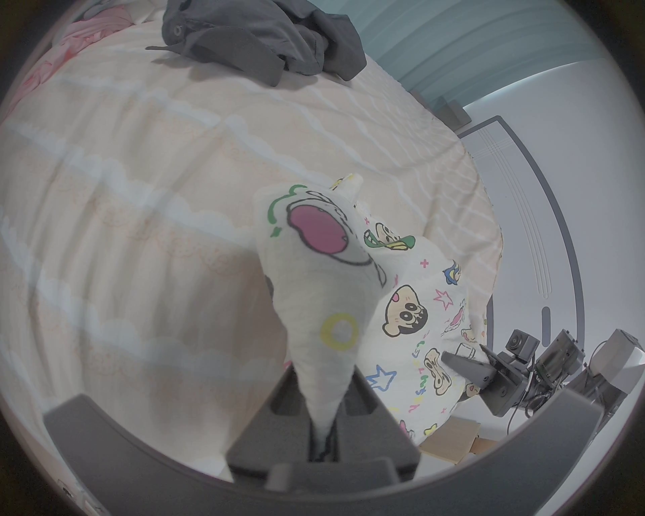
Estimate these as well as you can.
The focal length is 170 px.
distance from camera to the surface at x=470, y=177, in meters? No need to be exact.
The depth is 0.45 m.

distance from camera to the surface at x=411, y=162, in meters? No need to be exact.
The depth is 0.29 m.

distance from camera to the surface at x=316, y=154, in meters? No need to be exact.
The depth is 0.15 m.

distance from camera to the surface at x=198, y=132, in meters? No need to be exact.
The depth is 0.09 m.

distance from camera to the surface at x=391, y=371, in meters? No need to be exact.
The depth is 0.10 m.

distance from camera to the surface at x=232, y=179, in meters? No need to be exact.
The depth is 0.10 m.

